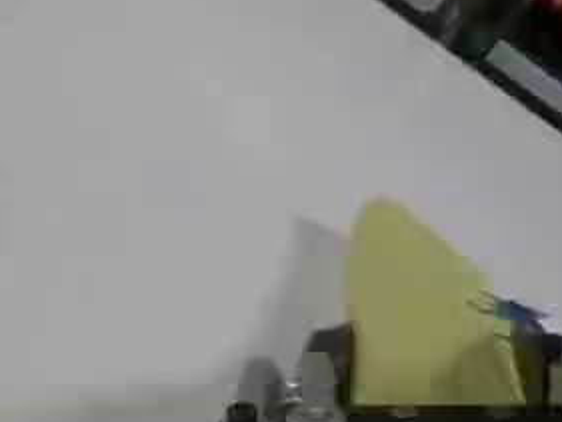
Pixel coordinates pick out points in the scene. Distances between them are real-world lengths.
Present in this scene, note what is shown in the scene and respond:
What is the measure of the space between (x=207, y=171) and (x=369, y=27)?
27.3 centimetres

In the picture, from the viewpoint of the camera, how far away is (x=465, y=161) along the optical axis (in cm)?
40.5

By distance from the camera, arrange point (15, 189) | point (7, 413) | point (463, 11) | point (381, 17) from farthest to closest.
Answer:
point (463, 11)
point (381, 17)
point (15, 189)
point (7, 413)

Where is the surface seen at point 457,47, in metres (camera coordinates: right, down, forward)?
(0.265, -0.248, 0.960)

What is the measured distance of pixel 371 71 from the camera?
42.2 cm

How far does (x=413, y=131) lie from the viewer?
39.1 centimetres

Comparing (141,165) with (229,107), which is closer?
(141,165)

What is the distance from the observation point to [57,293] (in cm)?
18.3

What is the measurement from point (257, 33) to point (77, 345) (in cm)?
23.1

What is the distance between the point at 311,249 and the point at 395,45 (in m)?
0.28

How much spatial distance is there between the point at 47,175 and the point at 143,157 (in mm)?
37

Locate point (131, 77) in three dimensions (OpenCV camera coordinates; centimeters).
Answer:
(-5.7, -5.3, 26.9)

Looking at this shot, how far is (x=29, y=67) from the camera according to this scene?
0.24m

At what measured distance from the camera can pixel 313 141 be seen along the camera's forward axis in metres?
0.31

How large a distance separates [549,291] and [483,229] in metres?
0.05

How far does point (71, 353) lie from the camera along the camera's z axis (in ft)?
0.57

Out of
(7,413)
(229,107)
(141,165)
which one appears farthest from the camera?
(229,107)

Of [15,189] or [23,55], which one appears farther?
[23,55]

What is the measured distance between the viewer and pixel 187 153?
10.03 inches

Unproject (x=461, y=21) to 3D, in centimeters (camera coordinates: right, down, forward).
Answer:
(26.7, -28.3, 94.4)

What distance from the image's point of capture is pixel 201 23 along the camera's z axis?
0.34 meters

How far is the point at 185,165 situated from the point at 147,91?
4.0 cm

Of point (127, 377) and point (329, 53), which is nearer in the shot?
point (127, 377)
